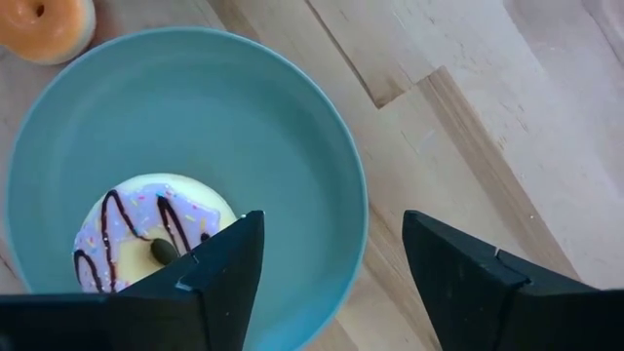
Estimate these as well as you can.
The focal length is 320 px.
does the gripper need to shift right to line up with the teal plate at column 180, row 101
No

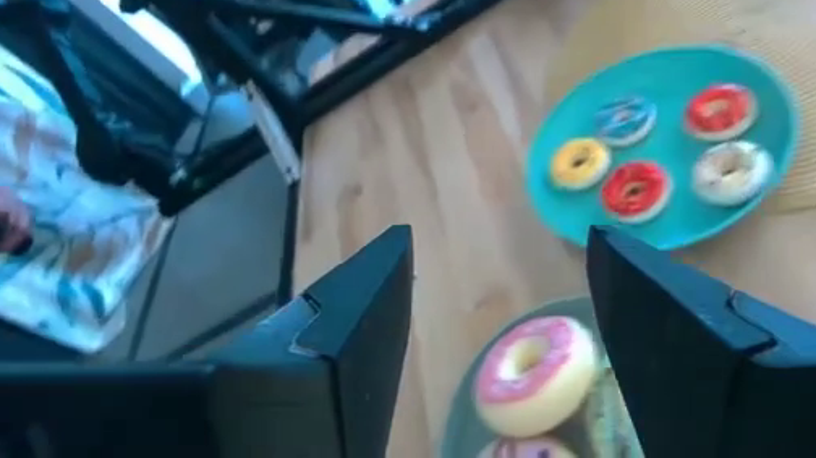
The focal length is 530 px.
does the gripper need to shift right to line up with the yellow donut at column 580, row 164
Yes

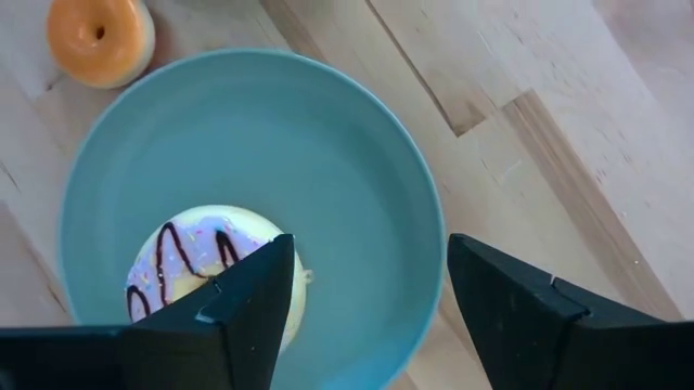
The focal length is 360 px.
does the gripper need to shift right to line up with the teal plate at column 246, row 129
No

